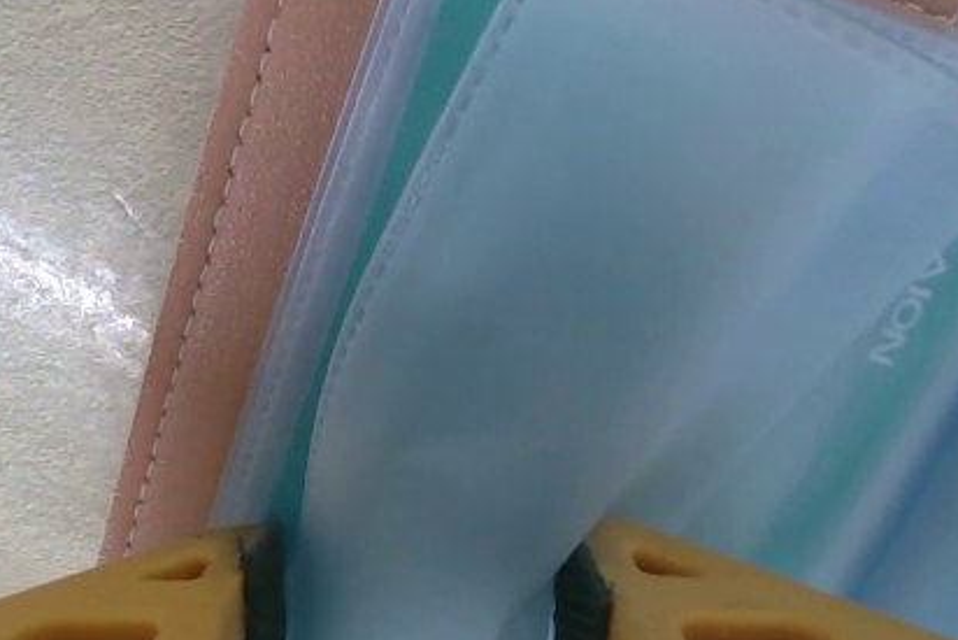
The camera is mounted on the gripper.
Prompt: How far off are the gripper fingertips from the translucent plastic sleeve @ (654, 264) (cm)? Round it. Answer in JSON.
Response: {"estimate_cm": 4}

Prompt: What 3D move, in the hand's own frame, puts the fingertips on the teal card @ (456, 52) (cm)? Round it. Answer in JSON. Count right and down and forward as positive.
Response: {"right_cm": 0, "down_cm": -5, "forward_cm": 1}

